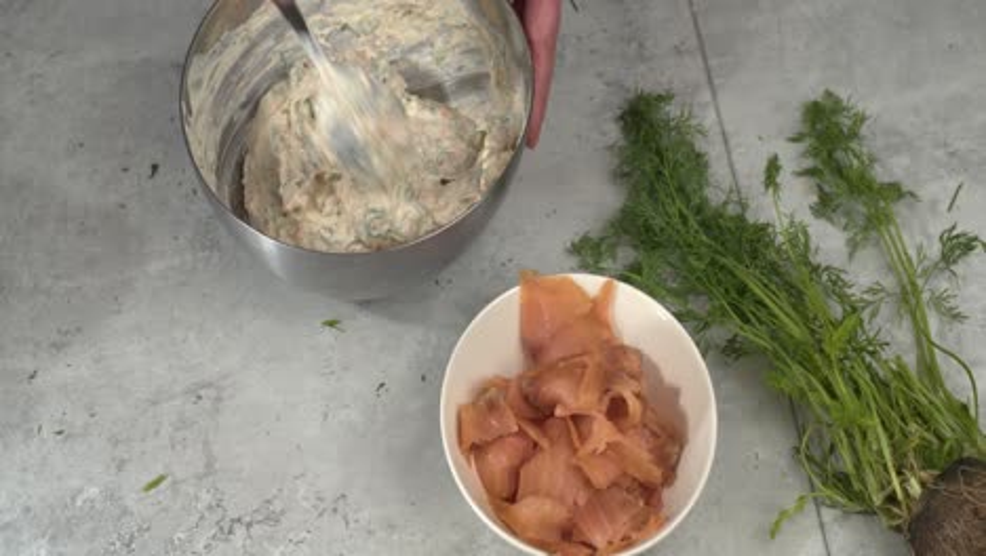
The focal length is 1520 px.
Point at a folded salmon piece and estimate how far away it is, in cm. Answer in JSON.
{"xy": [563, 316], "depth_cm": 84.1}
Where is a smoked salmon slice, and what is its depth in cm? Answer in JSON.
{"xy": [485, 418], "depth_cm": 81.6}
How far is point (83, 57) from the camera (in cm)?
96.7
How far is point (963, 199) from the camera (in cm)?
93.5
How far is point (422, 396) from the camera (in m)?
0.88
